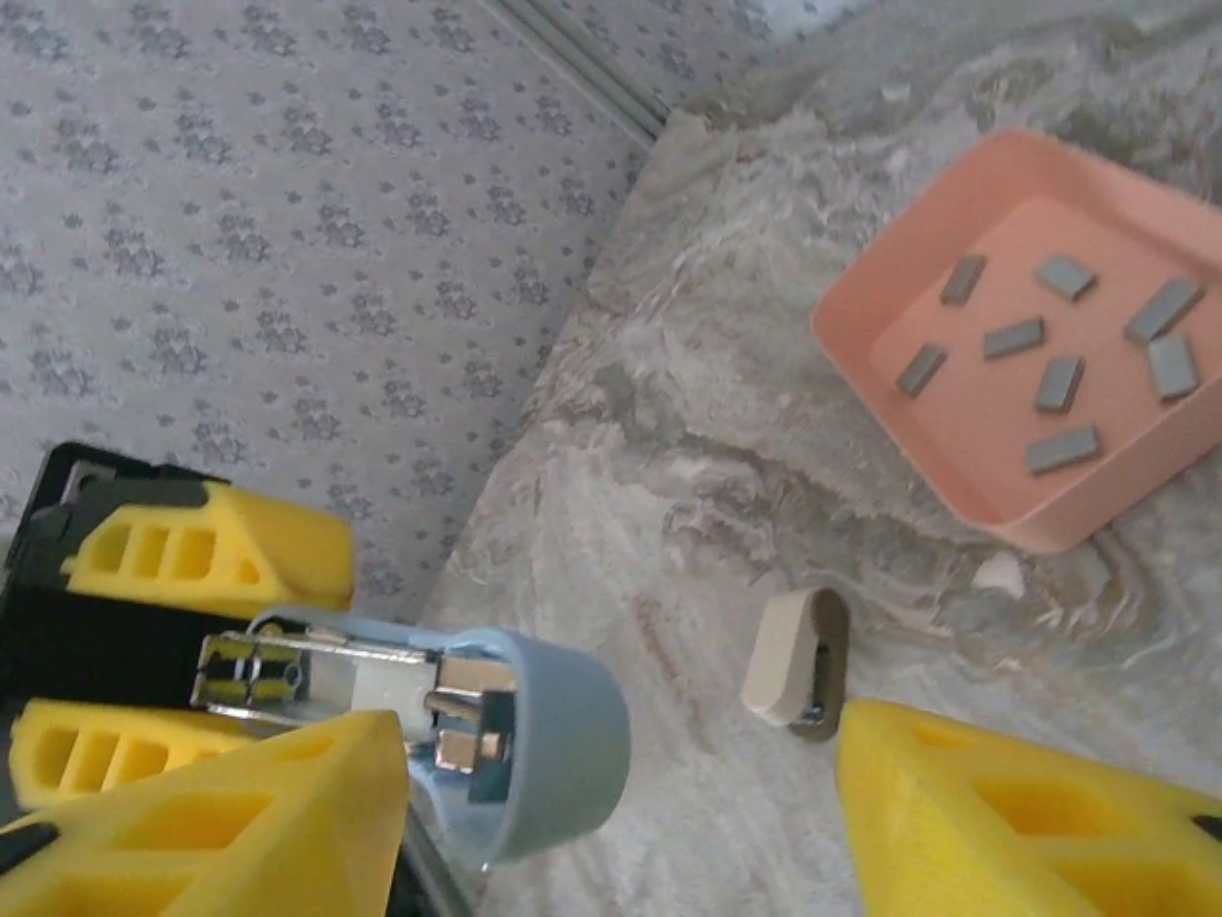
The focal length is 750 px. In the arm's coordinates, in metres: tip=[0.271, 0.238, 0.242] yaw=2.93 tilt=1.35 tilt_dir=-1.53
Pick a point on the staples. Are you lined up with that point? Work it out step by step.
Staples: at (1012, 339)
Where the gripper would land if lowered straight down: (621, 741)
Offset right in the picture ≈ 0.039 m
Offset up in the picture ≈ 0.237 m
Picture right, in the arm's axes = (cos(yaw), sin(yaw)) = (cos(2.93), sin(2.93)) = (-0.978, 0.210)
Picture up, in the arm's axes = (-sin(yaw), cos(yaw)) = (-0.210, -0.978)
Move = offset right × picture right + offset up × picture up = 0.039 × (-0.978, 0.210) + 0.237 × (-0.210, -0.978) = (-0.088, -0.224) m
Goal = tip + move = (0.271, 0.238) + (-0.088, -0.224) = (0.183, 0.014) m
Length of the move = √((-0.088)² + (-0.224)²) = 0.241 m
Lined up (within 0.02 m)? 0.241 ≥ 0.02, so no
